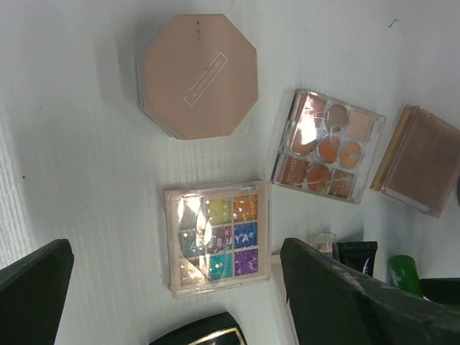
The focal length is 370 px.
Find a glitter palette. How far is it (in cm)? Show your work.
Location: (218, 215)
Edge pixels: (213, 186), (223, 288)
Apparent span = √((223 - 213)² + (288 - 186)²) = 102 px
True span ≈ 7.1 cm
Depth = focal length · true span / apparent span = 370 · 7.1 / 102 = 25.8 cm
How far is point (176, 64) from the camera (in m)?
0.189
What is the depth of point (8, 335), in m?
0.093
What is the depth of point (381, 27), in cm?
25.1
